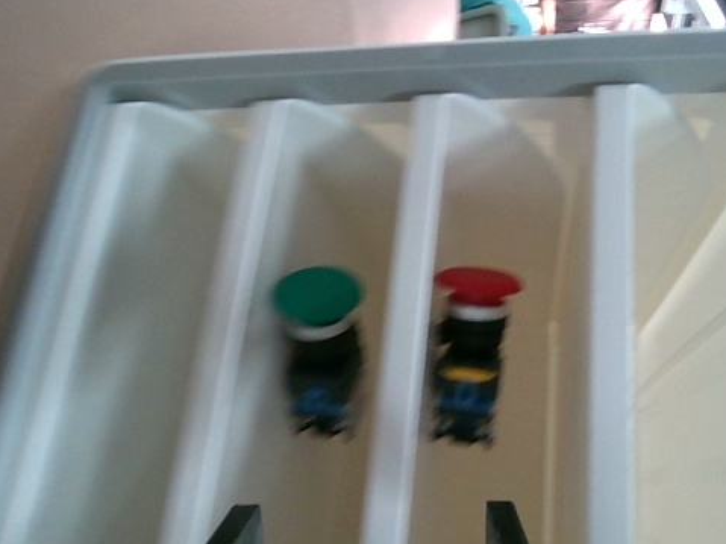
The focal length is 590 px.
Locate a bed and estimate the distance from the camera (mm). I'd need a view that shows the bed, and this one doesn't.
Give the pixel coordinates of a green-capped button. column 319, row 347
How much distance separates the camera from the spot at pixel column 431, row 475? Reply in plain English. The camera sees the spot at pixel column 431, row 475 at a depth of 262 mm.
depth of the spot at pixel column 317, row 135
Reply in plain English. The range from the camera to the spot at pixel column 317, row 135 is 250 mm.
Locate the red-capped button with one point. column 472, row 347
